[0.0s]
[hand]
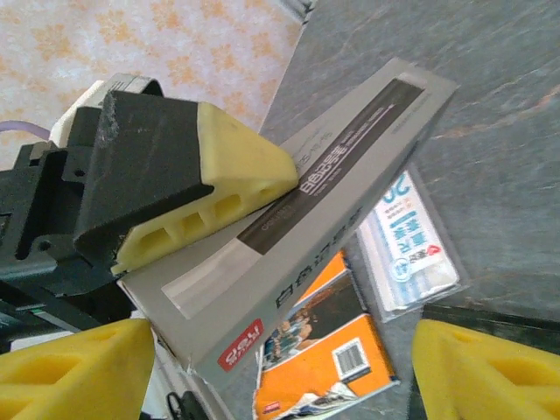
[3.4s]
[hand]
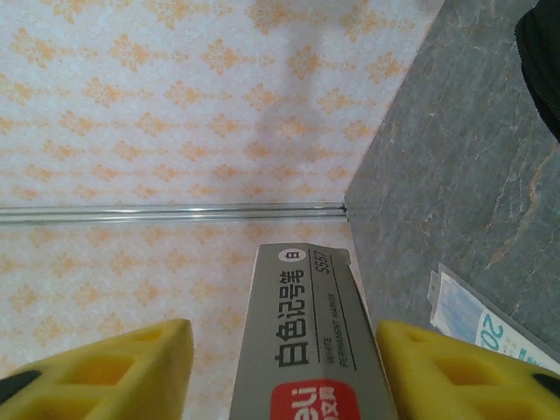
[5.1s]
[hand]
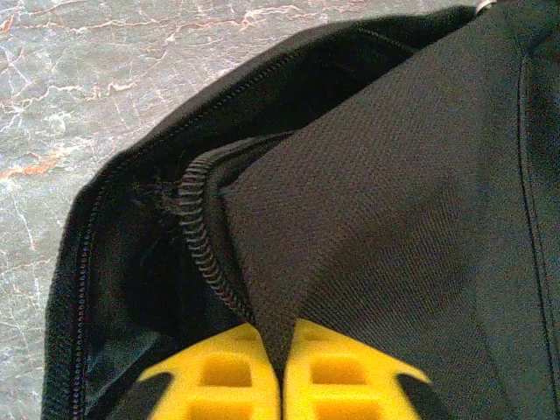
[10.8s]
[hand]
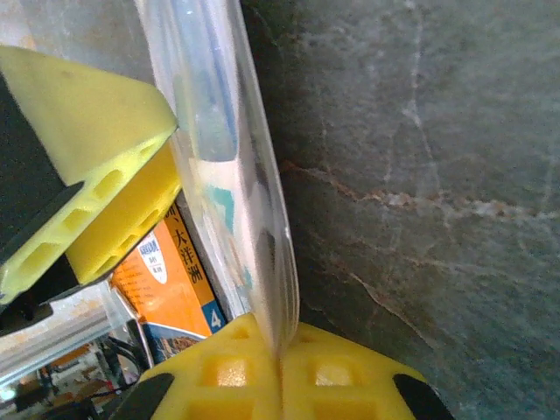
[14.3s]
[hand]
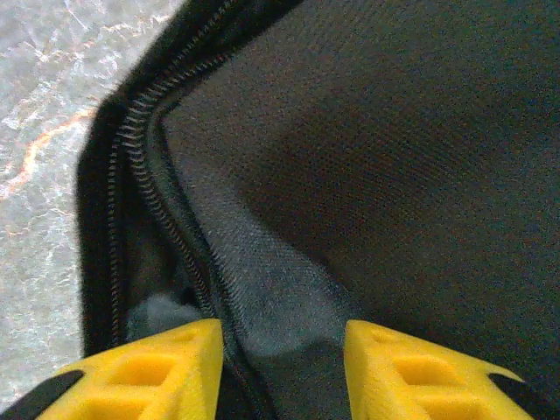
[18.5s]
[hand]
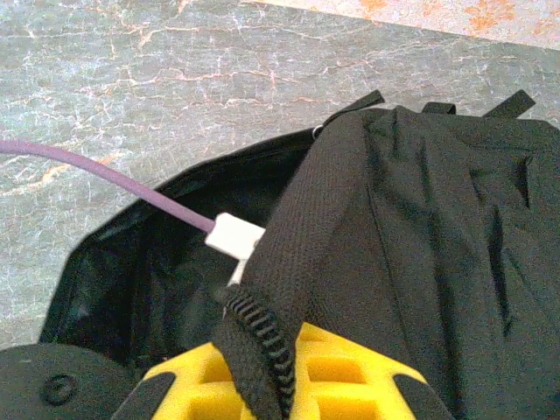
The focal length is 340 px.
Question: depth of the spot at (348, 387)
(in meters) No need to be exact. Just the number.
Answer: 0.06

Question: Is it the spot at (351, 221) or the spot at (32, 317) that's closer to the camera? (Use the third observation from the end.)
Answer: spot at (351, 221)

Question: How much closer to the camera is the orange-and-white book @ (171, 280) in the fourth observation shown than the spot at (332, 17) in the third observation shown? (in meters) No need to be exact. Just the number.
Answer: 0.05

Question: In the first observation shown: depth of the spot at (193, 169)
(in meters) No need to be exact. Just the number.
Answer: 0.09

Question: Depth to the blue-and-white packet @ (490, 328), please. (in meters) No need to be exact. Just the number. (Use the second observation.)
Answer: 0.35

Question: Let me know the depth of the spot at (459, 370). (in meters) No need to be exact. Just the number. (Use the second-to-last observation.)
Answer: 0.07

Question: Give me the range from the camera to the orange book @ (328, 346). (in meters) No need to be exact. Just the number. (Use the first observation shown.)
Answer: 0.35

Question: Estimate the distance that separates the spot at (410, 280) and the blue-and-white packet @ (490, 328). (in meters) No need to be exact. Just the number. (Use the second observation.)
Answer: 0.17

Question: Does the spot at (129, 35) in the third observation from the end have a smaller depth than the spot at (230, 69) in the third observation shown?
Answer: Yes.

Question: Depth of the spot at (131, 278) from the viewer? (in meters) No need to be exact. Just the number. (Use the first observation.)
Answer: 0.10

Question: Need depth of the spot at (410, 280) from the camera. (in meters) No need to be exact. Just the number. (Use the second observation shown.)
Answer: 0.52

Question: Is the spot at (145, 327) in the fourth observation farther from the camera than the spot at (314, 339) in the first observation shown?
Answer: No.

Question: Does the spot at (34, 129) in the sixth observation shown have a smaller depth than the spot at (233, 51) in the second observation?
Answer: Yes.

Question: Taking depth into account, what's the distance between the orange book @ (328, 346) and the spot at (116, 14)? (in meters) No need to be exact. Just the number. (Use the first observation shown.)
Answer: 0.60

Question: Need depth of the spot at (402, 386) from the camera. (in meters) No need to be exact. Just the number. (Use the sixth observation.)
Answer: 0.06

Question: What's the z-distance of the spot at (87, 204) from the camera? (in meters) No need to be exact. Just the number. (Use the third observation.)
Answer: 0.08

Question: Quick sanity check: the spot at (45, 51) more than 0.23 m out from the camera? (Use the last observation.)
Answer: Yes.

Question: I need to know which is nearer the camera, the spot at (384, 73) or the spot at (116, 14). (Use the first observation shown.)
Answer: spot at (384, 73)

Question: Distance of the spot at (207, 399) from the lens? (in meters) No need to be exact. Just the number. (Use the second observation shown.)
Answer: 0.66

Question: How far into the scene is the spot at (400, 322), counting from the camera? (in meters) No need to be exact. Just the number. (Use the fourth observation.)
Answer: 0.07

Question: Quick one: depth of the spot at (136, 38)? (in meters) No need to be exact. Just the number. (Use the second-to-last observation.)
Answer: 0.20

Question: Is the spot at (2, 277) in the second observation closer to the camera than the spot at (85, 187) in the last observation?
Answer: No.

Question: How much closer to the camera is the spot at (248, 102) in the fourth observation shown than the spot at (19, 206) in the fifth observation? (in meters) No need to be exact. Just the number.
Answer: 0.14

